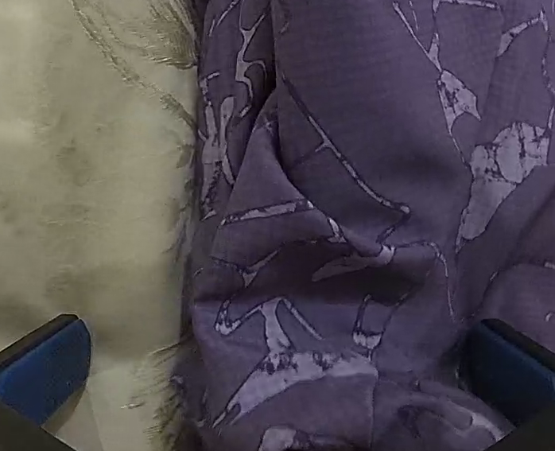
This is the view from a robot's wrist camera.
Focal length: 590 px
depth of pixel <8, 175> - 120 mm.
pixel <68, 14> camera range - 126 mm.
pixel <0, 32> distance from viewpoint - 118 mm.
